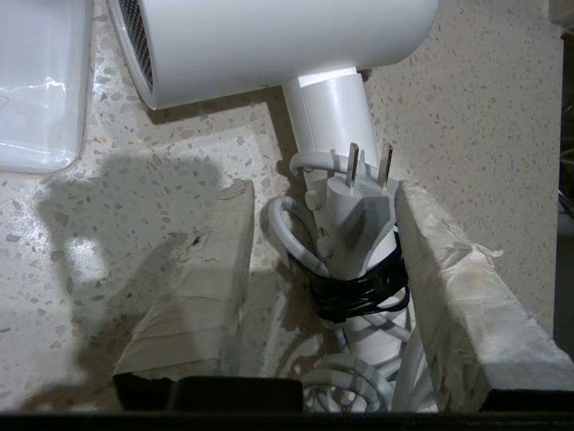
what is distance of the surface at 423,139 to the camera
Answer in a sentence.
Answer: Relative to the camera, the surface at 423,139 sits at a depth of 23.3 cm.
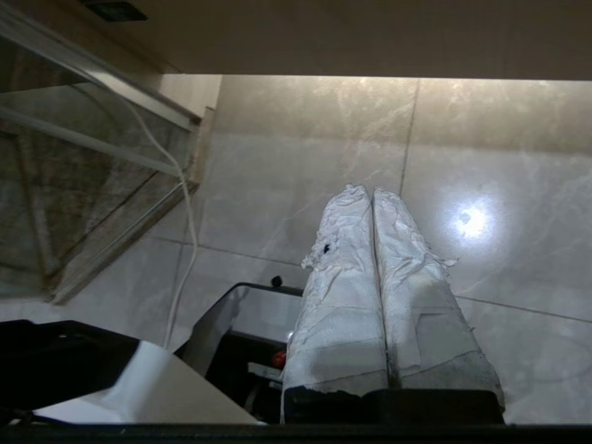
what is distance of the surface at 200,47 to the camera
Answer in a sentence.
Answer: Relative to the camera, the surface at 200,47 sits at a depth of 79.9 cm.
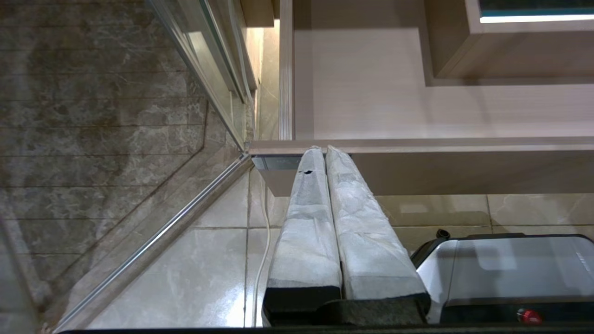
what is distance of the surface at 69,148 to the camera
Answer in a sentence.
Answer: Relative to the camera, the surface at 69,148 sits at a depth of 73.2 cm.
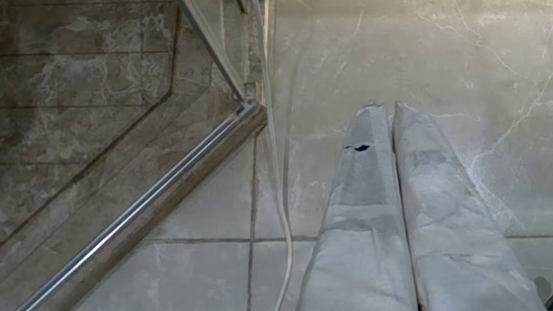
what is distance of the surface at 188,42 to the camera
Answer in a sentence.
Answer: Relative to the camera, the surface at 188,42 sits at a depth of 75.0 cm.
